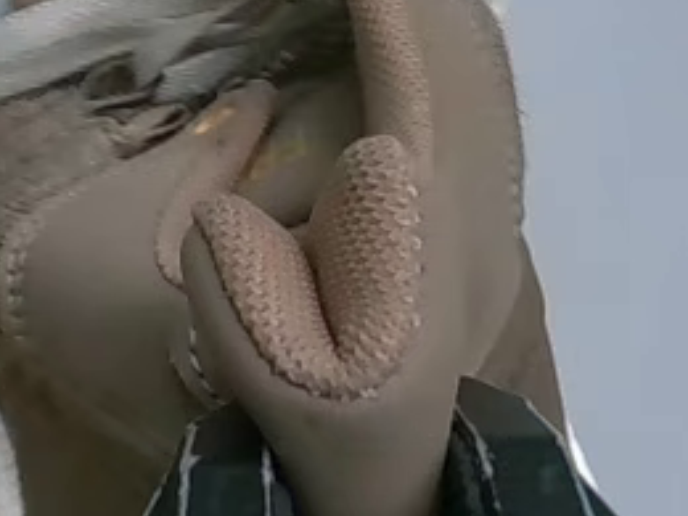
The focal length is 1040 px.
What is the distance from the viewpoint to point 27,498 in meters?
0.118

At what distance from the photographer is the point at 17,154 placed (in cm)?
12.9

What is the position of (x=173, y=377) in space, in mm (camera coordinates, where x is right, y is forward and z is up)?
(-16, 95, -11)

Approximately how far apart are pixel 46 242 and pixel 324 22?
39 millimetres

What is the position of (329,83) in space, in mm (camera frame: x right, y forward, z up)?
(-2, 114, 19)

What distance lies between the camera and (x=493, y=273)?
0.325ft

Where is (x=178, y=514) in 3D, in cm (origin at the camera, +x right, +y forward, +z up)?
(-1.1, 6.8, -1.7)

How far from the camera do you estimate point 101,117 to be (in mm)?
127

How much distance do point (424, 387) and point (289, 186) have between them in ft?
0.113

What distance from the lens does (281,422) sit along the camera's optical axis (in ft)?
0.240

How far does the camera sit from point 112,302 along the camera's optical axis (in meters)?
0.102

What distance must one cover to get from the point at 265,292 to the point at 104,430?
35mm

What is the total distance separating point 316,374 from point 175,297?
29 mm

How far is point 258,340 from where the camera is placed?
75mm

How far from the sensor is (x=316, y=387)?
0.073 metres

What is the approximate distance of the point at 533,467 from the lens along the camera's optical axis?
0.073 m
